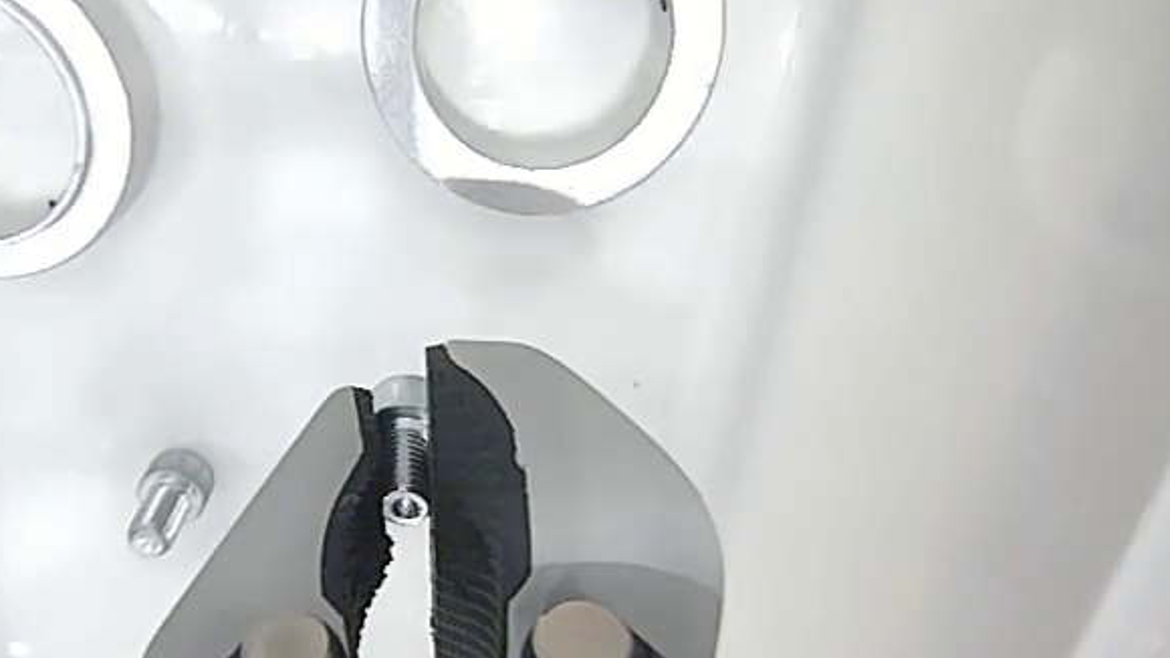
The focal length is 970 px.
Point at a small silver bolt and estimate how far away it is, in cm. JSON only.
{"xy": [174, 489], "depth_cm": 17.7}
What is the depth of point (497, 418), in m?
0.11
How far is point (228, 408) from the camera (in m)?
0.18
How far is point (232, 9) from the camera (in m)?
0.14
